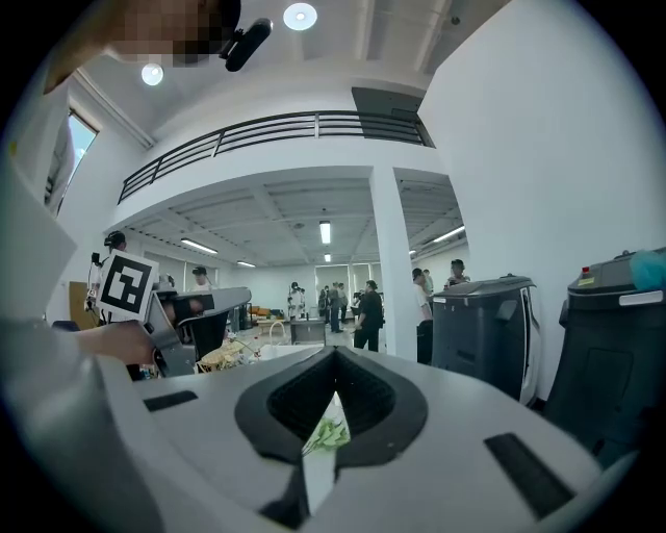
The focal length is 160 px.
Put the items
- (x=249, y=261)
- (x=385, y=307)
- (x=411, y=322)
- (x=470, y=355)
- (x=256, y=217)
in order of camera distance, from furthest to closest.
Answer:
1. (x=249, y=261)
2. (x=256, y=217)
3. (x=385, y=307)
4. (x=411, y=322)
5. (x=470, y=355)

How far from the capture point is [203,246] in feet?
10.54

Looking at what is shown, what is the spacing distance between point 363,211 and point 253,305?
459.2cm

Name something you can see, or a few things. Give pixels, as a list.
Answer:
- flowers [329,431]

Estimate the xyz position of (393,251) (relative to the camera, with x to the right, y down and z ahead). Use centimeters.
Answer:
(52.3, -14.3, 134.2)

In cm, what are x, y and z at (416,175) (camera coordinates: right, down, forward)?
(97.9, -110.2, 160.3)

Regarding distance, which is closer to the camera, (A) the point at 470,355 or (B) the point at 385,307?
(A) the point at 470,355

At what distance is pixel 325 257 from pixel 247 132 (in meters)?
3.95

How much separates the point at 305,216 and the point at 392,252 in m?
2.18

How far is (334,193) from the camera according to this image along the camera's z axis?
92.67 inches

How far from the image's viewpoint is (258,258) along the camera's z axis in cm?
508.9

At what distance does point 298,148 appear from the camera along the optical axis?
1.51 metres

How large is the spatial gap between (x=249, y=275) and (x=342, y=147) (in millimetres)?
5015

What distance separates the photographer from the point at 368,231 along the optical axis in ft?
13.12

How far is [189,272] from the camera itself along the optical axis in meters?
4.41

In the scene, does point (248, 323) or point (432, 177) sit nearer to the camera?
point (432, 177)

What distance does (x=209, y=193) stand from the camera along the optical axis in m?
1.57

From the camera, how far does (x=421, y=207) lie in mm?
2873
